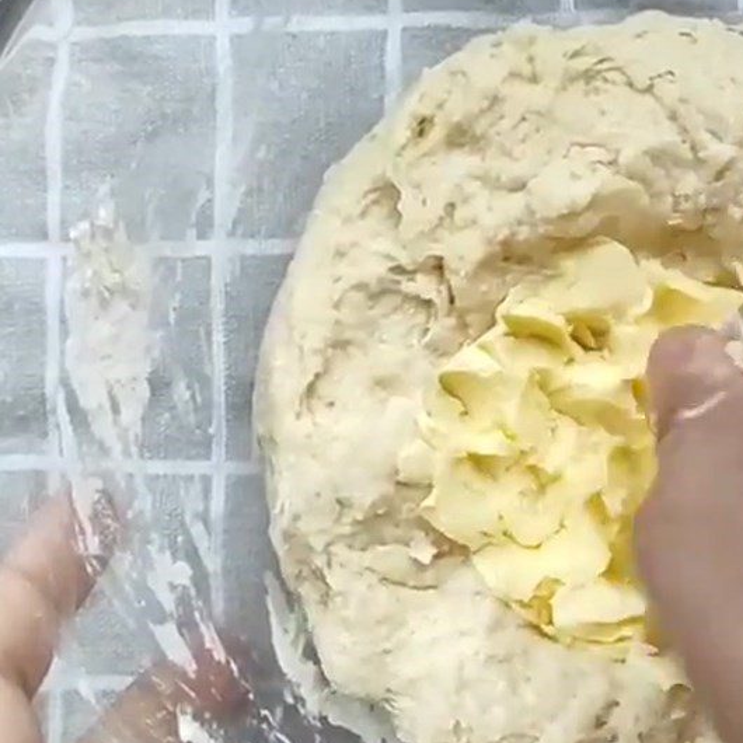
If I'm looking through this camera, how far away is the ball of dough in meters? Answer: 0.560
Please tell me the depth of the yellow butter as seen from the camera. In meters, please. Answer: 0.561
For this image, is point x=740, y=219 less than 0.3m away from the camera? Return a boolean. Answer: false
From the viewpoint of this shot, is point x=489, y=246 under 0.29m away? Return a boolean. Answer: false
Work out how far point x=167, y=393 is from the camera's viewpoint. In meters, please. Answer: 0.559
camera to point x=700, y=267 distance pls
In meters, please. Answer: 0.575
